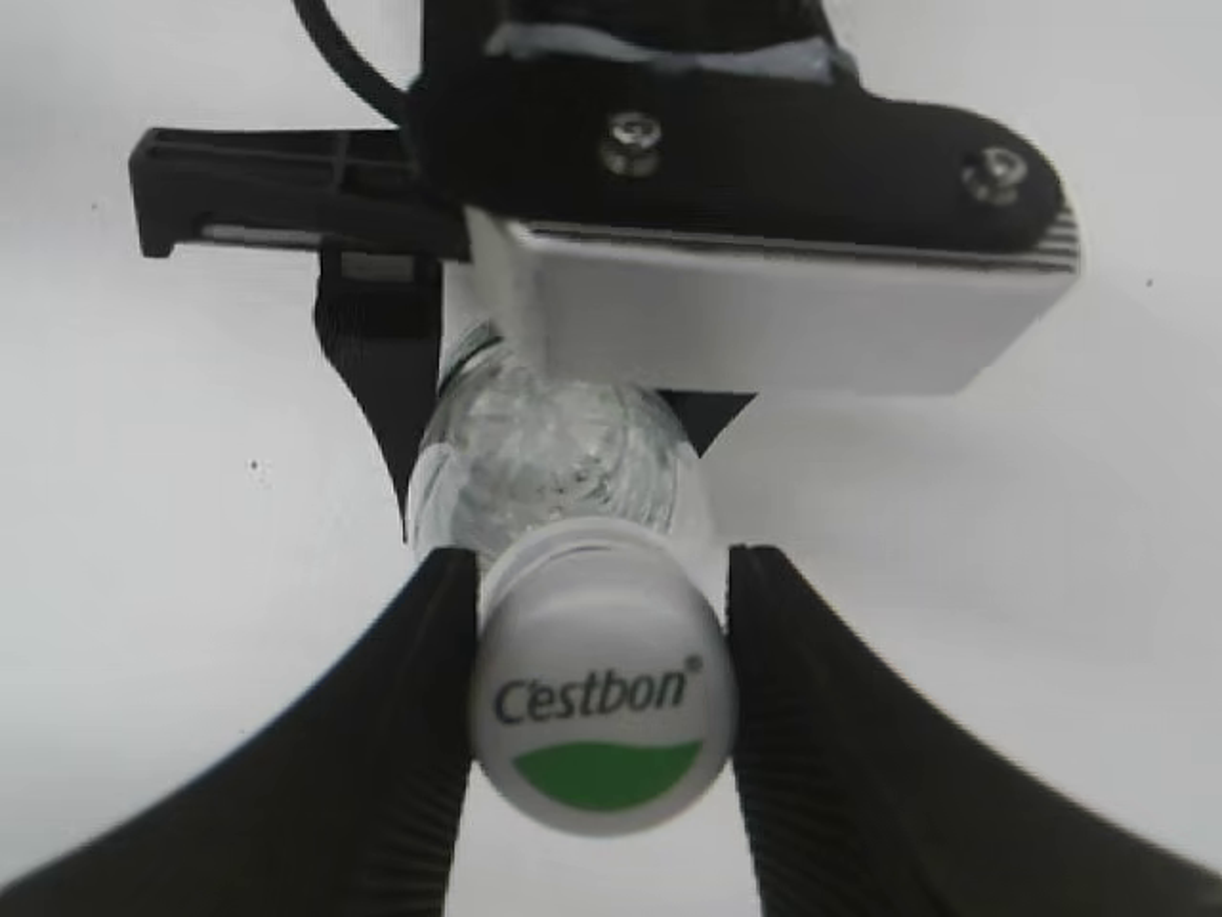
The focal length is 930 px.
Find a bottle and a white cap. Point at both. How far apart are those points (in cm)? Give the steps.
Bottle: pixel (579, 746), depth ≈ 10.2 cm
White cap: pixel (604, 698), depth ≈ 10.1 cm
Offset in the image plane ≈ 0.6 cm
Depth offset = 10.2 - 10.1 = 0.1 cm
Distance = sqrt(offset in the image plane^2 + depth offset^2) = sqrt(0.6^2 + 0.1^2) = 0.6 cm
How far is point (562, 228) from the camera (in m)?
0.09
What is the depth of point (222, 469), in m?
0.27
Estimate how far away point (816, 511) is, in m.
0.30
